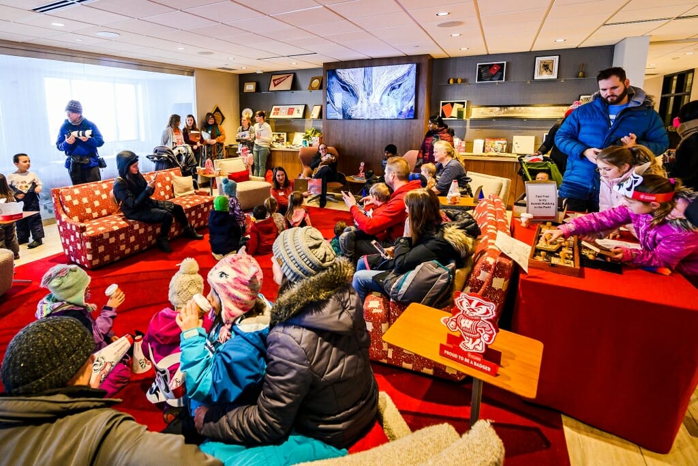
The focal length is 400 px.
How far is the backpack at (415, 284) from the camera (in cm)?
217.8
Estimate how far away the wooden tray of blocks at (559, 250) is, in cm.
209.4
